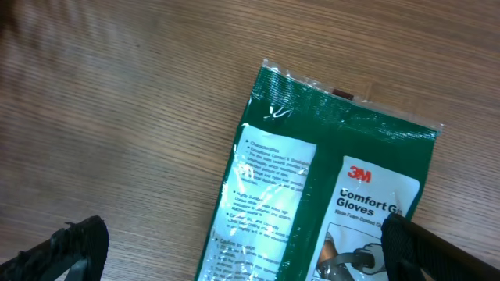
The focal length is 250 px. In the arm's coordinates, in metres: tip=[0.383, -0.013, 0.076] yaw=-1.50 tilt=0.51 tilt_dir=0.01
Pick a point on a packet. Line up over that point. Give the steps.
Packet: pixel (329, 161)
Going straight down, the gripper lands at: (245, 197)
Offset right in the picture: about 0.056 m
Offset up in the picture: about 0.025 m
Picture right, in the arm's axes = (cos(yaw), sin(yaw)) = (cos(-1.50), sin(-1.50)) = (0.071, -0.997)
Picture up, in the arm's axes = (-sin(yaw), cos(yaw)) = (0.997, 0.071)
Move = offset right * picture right + offset up * picture up = 0.056 * (0.071, -0.997) + 0.025 * (0.997, 0.071) = (0.029, -0.054) m
New position = tip + move = (0.383, -0.013) + (0.029, -0.054) = (0.412, -0.067) m
Length of the move = sqrt(0.029^2 + (-0.054)^2) = 0.061 m
Lined up already (within 0.02 m)? 0.061 >= 0.02, so no
